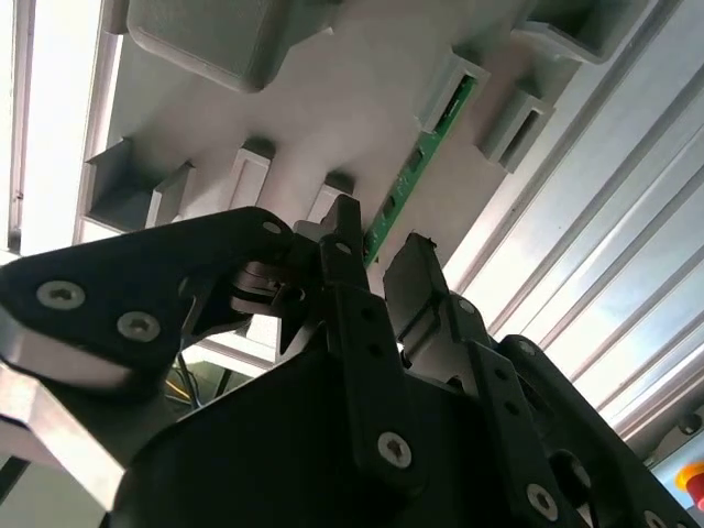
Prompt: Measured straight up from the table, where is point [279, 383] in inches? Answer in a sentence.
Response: Measured up from the table, point [279, 383] is at 7.0 inches.

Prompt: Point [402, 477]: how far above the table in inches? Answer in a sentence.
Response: Relative to the table, the height of point [402, 477] is 7.7 inches.

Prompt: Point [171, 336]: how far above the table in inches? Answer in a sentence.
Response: Point [171, 336] is 7.0 inches above the table.

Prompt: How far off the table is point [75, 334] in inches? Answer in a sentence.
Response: Point [75, 334] is 7.2 inches above the table.

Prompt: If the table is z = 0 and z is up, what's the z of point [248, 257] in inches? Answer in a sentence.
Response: Measured up from the table, point [248, 257] is at 5.8 inches.

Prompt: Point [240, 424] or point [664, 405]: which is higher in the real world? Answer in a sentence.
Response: Of point [240, 424] and point [664, 405], point [240, 424] is higher.

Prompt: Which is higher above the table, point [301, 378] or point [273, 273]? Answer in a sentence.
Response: Of point [301, 378] and point [273, 273], point [301, 378] is higher.

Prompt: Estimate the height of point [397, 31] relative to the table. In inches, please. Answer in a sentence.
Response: Point [397, 31] is 0.0 inches above the table.

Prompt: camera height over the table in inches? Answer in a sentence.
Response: The lens's height over the table is 9.1 inches.

